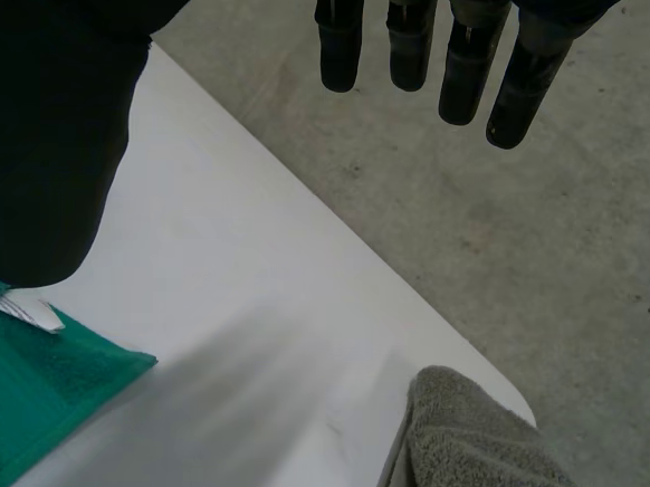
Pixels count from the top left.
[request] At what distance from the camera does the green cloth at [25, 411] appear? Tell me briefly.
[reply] 20.8cm from the camera.
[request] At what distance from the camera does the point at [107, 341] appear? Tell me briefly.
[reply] 26.3cm from the camera.
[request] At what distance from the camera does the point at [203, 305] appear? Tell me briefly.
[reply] 34.2cm from the camera.
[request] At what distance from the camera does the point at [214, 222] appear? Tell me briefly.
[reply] 44.3cm from the camera.
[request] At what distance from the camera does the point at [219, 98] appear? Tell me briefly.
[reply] 75.8cm from the camera.
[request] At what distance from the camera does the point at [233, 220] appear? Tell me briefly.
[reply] 47.4cm from the camera.
